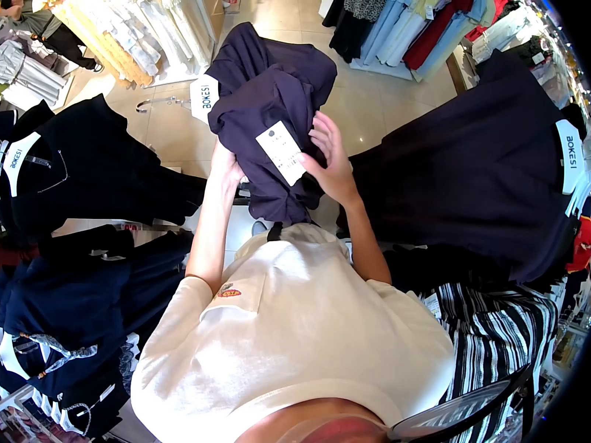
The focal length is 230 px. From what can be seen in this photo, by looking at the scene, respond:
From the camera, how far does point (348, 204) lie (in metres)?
0.35

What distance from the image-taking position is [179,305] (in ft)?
0.95

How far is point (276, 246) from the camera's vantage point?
42.2 centimetres

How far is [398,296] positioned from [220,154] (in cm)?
36.3

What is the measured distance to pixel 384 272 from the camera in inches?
16.07

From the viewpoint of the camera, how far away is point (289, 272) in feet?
1.20

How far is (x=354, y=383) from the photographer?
0.17 metres

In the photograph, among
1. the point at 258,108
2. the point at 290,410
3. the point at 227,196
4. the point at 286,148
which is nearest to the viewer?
the point at 290,410

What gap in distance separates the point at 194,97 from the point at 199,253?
277 mm

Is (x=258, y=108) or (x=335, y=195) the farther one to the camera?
(x=335, y=195)

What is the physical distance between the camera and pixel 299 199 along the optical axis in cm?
45.2

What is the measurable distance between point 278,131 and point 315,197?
210 millimetres

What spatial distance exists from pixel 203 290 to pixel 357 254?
277 mm

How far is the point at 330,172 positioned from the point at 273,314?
217 millimetres

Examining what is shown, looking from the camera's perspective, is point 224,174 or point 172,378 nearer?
point 172,378

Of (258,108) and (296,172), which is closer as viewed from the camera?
(258,108)

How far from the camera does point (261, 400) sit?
15.6cm

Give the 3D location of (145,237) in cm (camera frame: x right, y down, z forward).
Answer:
(-103.7, 12.6, 133.8)

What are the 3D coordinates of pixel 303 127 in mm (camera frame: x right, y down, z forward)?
(17, -152, 348)

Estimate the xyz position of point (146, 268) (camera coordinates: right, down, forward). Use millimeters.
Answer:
(-553, 189, 707)

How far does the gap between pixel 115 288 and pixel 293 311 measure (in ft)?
2.03

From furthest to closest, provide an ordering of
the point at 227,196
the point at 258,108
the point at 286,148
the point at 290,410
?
the point at 227,196 > the point at 286,148 > the point at 258,108 > the point at 290,410

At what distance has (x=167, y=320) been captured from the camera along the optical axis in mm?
253
